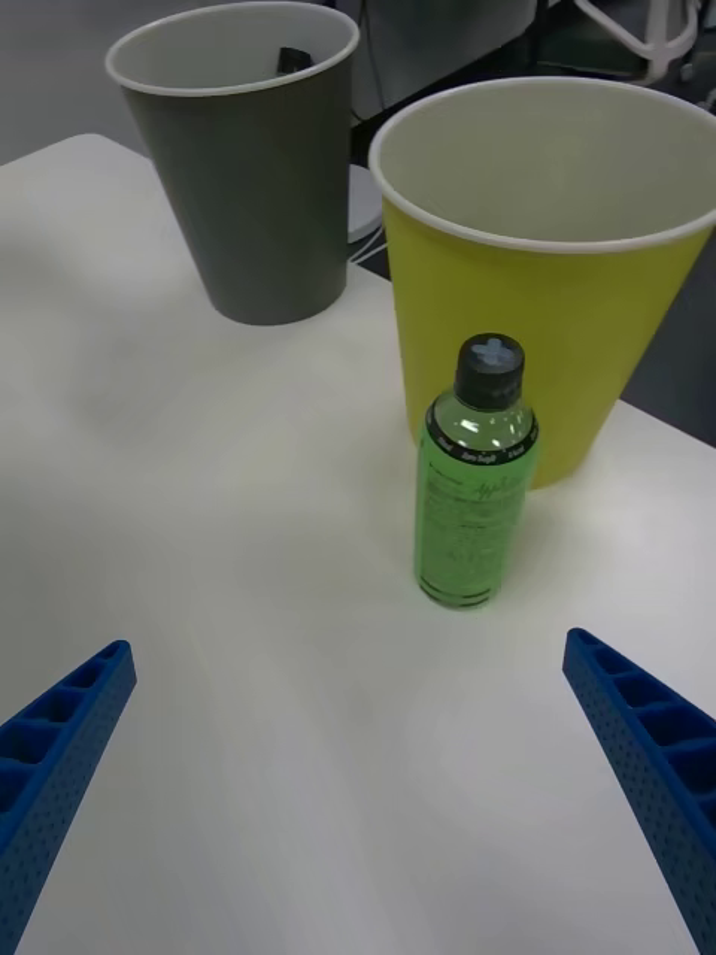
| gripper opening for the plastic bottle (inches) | 2.3 |
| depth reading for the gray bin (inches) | 18.8 |
